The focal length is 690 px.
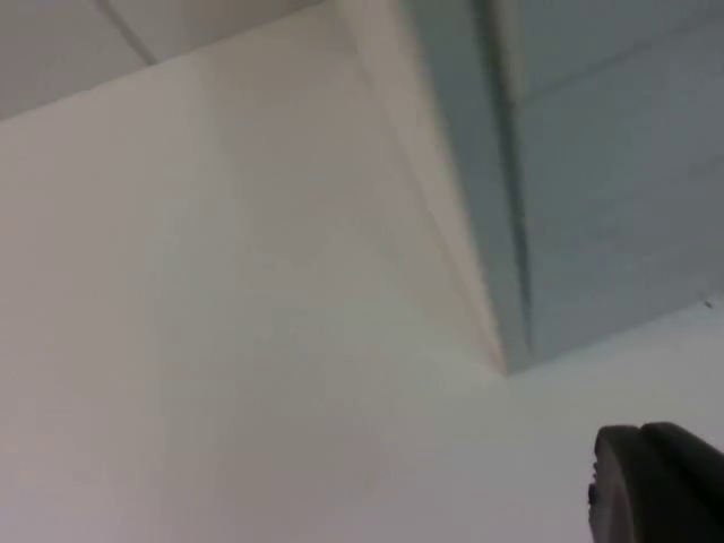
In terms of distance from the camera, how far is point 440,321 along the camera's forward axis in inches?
16.31

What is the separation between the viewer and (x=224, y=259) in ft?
1.53

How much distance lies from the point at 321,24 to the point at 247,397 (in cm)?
28.8

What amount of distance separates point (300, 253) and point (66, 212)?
18.9 centimetres

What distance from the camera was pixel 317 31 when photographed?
0.53 metres

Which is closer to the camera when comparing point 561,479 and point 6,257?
point 561,479

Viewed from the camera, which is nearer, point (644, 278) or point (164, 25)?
point (644, 278)

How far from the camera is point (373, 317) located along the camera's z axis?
425 millimetres

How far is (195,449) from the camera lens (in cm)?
41.8

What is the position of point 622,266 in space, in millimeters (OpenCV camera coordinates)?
(108, -7, 294)

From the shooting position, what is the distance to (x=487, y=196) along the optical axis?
0.672 ft

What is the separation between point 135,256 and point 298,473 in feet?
0.64

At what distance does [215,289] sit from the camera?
0.46 m

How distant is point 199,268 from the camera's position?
1.534ft

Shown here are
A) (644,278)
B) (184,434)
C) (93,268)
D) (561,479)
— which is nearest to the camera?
(644,278)

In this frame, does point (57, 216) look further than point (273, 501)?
Yes

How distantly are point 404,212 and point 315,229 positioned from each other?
6.0 cm

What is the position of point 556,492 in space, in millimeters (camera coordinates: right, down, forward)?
(99, 109, 364)

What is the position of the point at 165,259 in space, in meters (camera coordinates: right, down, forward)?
(-0.137, -0.017, 0.477)

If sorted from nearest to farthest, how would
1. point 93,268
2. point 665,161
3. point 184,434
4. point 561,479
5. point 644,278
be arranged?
point 665,161 < point 644,278 < point 561,479 < point 184,434 < point 93,268

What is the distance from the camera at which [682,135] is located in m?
0.21

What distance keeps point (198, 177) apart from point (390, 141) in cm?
14.1
